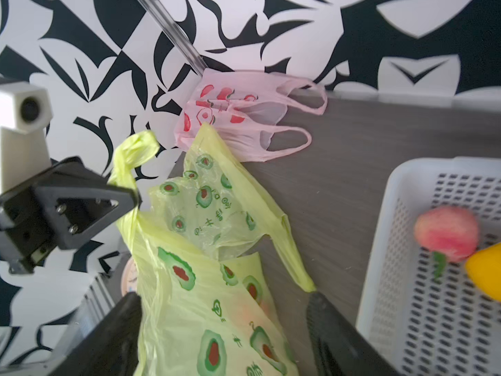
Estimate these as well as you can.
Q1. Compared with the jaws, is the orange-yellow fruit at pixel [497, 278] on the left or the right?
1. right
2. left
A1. 1

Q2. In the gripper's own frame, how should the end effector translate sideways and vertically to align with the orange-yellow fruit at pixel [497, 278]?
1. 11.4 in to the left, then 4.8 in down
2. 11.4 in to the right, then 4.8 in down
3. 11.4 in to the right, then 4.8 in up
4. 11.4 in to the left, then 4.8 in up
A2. 2

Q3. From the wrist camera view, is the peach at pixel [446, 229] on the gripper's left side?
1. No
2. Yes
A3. 1

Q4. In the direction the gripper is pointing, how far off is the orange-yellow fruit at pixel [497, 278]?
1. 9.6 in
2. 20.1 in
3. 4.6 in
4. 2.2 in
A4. 3

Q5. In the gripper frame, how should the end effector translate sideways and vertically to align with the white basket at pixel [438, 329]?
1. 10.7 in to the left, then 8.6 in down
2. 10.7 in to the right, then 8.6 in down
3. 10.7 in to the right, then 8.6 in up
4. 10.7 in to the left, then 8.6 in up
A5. 2

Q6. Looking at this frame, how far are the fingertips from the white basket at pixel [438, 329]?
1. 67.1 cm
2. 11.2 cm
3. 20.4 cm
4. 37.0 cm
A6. 4

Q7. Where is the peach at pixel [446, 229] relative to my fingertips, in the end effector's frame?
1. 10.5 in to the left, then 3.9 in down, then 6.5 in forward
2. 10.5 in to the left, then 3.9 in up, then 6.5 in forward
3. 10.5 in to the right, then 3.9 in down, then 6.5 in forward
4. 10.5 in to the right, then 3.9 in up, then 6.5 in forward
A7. 3

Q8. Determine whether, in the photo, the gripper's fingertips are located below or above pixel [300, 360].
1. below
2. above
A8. 2

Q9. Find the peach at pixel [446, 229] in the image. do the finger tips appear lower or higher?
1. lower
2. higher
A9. 1

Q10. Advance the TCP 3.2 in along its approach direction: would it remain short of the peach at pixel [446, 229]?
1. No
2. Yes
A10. 2

